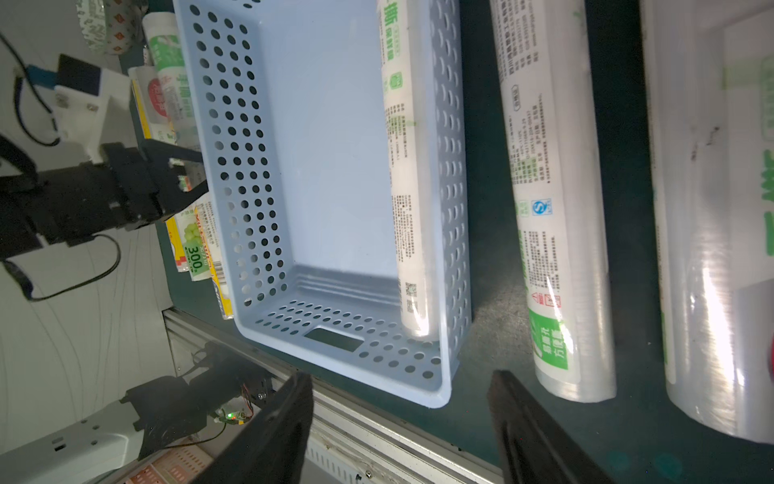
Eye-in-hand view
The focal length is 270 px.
For the gripper to line up with the roll near (541, 42), what vertical move in the end effector's frame is needed?
up by 4.3 inches

left shift needed to align gripper with the roll near (541, 42)? True or false?
false

Compute the depth of the roll near (541, 42) in camera coordinates.
5.8 inches

